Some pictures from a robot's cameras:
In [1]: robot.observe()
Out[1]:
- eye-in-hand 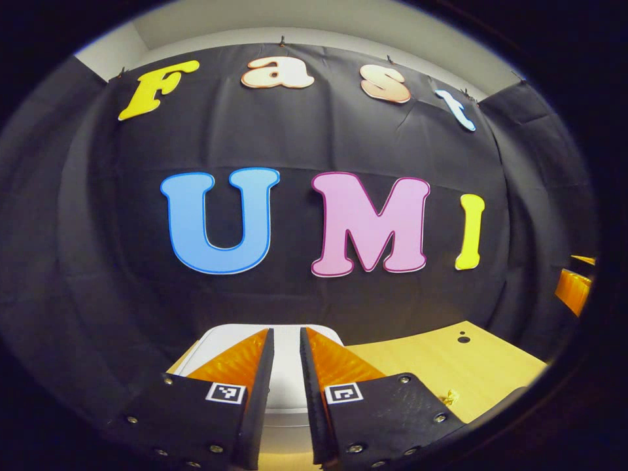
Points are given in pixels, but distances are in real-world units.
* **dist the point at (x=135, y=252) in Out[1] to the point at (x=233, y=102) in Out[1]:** 0.612 meters.
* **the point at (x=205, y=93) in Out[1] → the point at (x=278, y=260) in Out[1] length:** 0.642 meters.
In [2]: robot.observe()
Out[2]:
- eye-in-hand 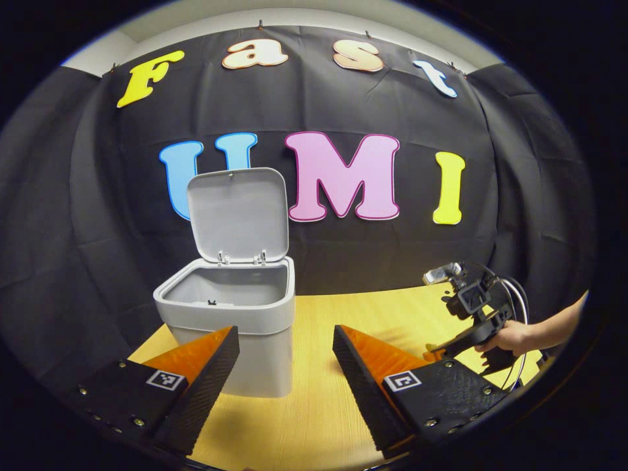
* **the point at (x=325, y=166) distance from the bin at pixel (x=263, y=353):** 0.561 meters.
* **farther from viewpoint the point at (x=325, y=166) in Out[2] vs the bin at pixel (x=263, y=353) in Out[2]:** The point at (x=325, y=166) in Out[2].
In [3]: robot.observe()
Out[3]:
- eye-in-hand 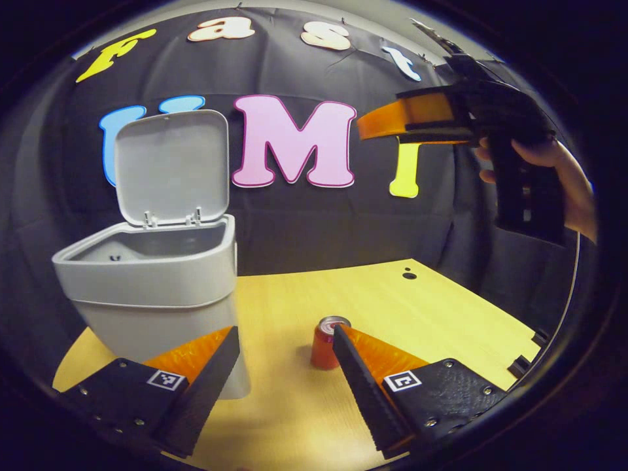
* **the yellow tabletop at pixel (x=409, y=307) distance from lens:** 0.527 meters.
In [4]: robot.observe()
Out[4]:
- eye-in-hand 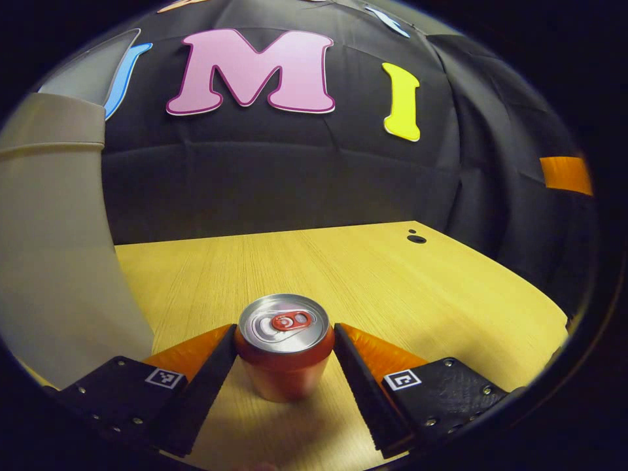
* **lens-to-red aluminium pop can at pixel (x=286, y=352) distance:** 0.096 meters.
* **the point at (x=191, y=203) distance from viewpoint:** 0.413 meters.
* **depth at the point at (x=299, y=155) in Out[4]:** 0.438 meters.
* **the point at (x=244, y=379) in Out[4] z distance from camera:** 0.158 meters.
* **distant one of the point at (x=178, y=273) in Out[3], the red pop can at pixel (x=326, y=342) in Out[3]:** The red pop can at pixel (x=326, y=342) in Out[3].
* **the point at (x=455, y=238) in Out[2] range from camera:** 0.705 meters.
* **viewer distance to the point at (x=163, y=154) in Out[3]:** 0.234 meters.
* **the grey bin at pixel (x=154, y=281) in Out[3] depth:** 0.120 meters.
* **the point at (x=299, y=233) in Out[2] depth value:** 0.676 meters.
